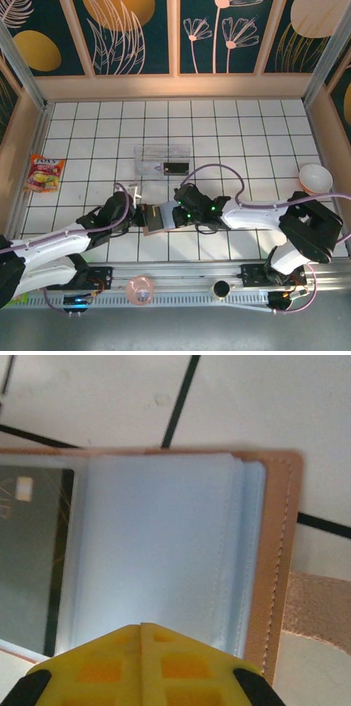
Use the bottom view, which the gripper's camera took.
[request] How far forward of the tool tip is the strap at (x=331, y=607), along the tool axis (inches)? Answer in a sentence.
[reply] The approach-axis offset between the TCP and the strap at (x=331, y=607) is 0.2 inches.
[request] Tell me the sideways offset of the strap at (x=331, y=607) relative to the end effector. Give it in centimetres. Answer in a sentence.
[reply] The lateral shift required before the jaws line up with the strap at (x=331, y=607) is 6.3 centimetres right.
